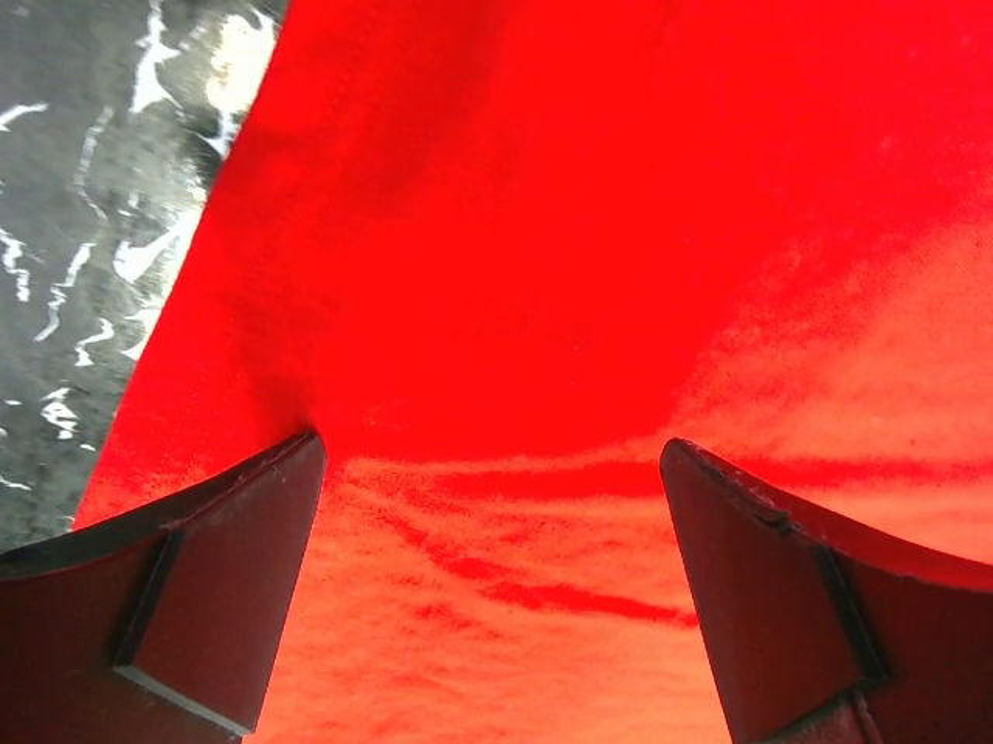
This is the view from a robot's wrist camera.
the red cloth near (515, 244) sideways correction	Right 5 mm
